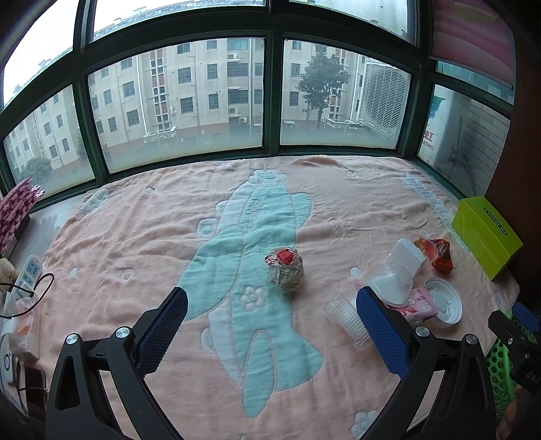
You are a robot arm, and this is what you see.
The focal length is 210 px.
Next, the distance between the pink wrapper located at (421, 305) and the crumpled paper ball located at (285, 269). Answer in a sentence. The direct distance between the pink wrapper located at (421, 305) and the crumpled paper ball located at (285, 269) works out to 197 mm.
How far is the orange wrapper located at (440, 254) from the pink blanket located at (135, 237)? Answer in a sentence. The orange wrapper located at (440, 254) and the pink blanket located at (135, 237) are 602 mm apart.
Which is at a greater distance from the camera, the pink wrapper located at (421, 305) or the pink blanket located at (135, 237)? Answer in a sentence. In this photo, of the pink wrapper located at (421, 305) and the pink blanket located at (135, 237), the more distant one is the pink blanket.
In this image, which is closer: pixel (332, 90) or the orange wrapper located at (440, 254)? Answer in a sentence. Of the orange wrapper located at (440, 254) and pixel (332, 90), the one nearer the lens is the orange wrapper located at (440, 254).
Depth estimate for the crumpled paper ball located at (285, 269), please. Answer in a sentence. The distance between the lens and the crumpled paper ball located at (285, 269) is 269 mm.
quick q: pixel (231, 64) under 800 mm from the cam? yep
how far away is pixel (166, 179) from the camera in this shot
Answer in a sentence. From where the picture was taken, pixel (166, 179) is about 529 mm away.
